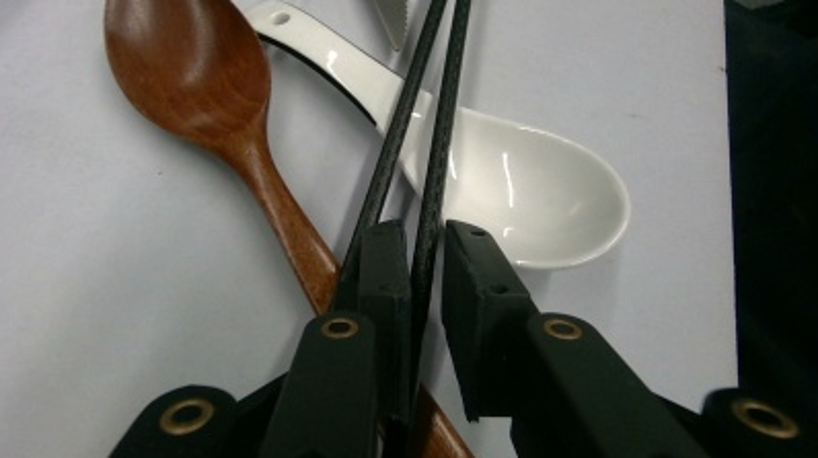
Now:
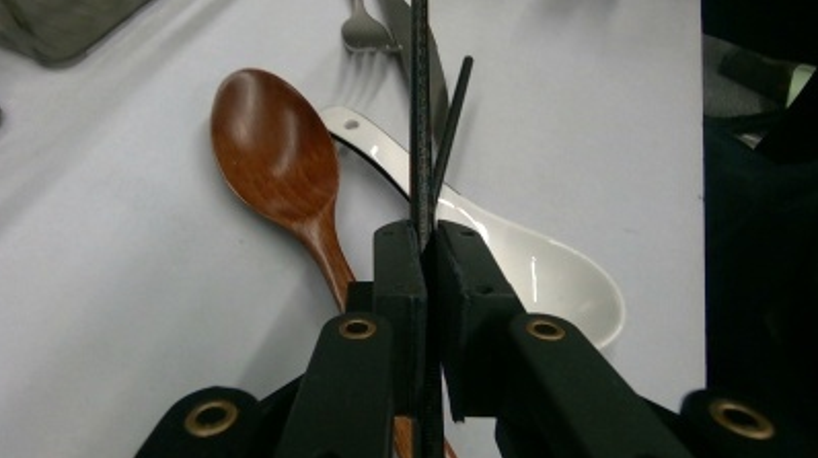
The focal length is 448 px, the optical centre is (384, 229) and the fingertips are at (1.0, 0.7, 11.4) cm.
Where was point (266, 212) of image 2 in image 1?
[181, 132]
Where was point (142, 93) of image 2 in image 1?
[32, 12]
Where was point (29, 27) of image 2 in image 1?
out of view
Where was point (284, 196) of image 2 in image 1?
[207, 112]
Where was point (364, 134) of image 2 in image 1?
[299, 29]
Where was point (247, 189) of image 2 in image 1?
[160, 109]
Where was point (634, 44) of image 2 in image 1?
out of view
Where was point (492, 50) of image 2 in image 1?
out of view
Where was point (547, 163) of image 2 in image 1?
[531, 45]
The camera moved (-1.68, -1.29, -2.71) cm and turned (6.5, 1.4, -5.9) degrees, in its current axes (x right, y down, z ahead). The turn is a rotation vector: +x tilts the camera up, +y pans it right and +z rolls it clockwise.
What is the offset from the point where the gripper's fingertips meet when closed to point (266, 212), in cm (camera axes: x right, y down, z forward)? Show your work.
Match in image 1: (181, 132)
Lens distortion: small
Without the rotation = (181, 132) rotated by (-6.5, -1.4, 5.9) degrees = (180, 163)
Shift in x = 180 - 266 = -86 px
Pixels from centre = 180 - 384 = -204 px
Depth = (focal length * move right - pixels from centre * move ahead) / shift = (448 * (-1.68) - (-204) * (-2.71)) / (-86) = (-752.64 - 552.84) / (-86) = -1305.48 / (-86) = 15.2 cm
Right of the camera = (x - centre x) * depth / focal length = (266 - 384) * 15.2 / 448 = -4.0 cm
Down from the camera = (y - centre y) * depth / focal length = (212 - 229) * 15.2 / 448 = -0.6 cm
From the fingertips = (right, down, depth) - fingertips = (-4.0, -0.6, 15.2) - (1.0, 0.7, 11.4) = (-5.0, -1.3, 3.8) cm
Between the fingers? no
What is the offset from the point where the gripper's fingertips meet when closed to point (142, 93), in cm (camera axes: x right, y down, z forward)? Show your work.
Match in image 1: (32, 12)
Lens distortion: small
Without the rotation = (32, 12) rotated by (-6.5, -1.4, 5.9) degrees = (54, 35)
Shift in x = 54 - 142 = -88 px
Pixels from centre = 54 - 384 = -330 px
Depth = (focal length * move right - pixels from centre * move ahead) / shift = (448 * (-1.68) - (-330) * (-2.71)) / (-88) = (-752.64 - 894.3) / (-88) = -1646.94 / (-88) = 18.7 cm
Right of the camera = (x - centre x) * depth / focal length = (142 - 384) * 18.7 / 448 = -10.1 cm
Down from the camera = (y - centre y) * depth / focal length = (93 - 229) * 18.7 / 448 = -5.7 cm
From the fingertips = (right, down, depth) - fingertips = (-10.1, -5.7, 18.7) - (1.0, 0.7, 11.4) = (-11.1, -6.4, 7.3) cm
Between the fingers? no
